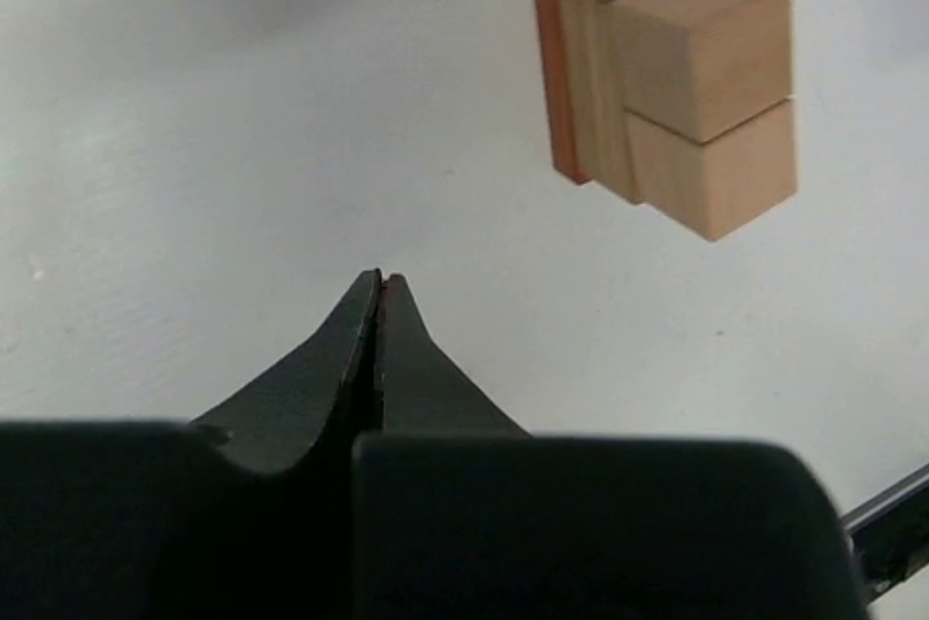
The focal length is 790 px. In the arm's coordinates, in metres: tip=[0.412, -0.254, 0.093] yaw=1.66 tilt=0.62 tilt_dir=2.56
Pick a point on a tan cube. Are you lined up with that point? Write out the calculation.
Tan cube: at (717, 186)
Spot straight below the gripper: (267, 142)
Gap right in the picture ≈ 0.095 m
Gap up in the picture ≈ 0.001 m
Picture right, in the arm's axes = (cos(yaw), sin(yaw)) = (cos(1.66), sin(1.66)) = (-0.089, 0.996)
Picture up, in the arm's axes = (-sin(yaw), cos(yaw)) = (-0.996, -0.089)
Move = gap right × picture right + gap up × picture up = 0.095 × (-0.089, 0.996) + 0.001 × (-0.996, -0.089) = (-0.009, 0.095) m
Target = tip + move = (0.412, -0.254) + (-0.009, 0.095) = (0.403, -0.159) m
Distance to move = √((-0.009)² + 0.095²) = 0.095 m
Lined up (within 0.02 m)? 0.095 ≥ 0.02, so no
